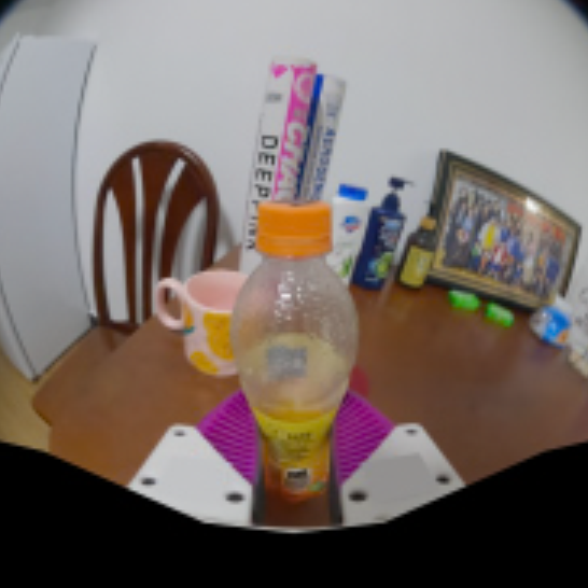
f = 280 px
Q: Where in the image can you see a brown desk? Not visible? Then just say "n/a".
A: column 127, row 402
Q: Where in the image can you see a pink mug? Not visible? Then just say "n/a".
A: column 205, row 315
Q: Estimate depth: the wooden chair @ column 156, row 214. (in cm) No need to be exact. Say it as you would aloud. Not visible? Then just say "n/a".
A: Sixty-nine centimetres
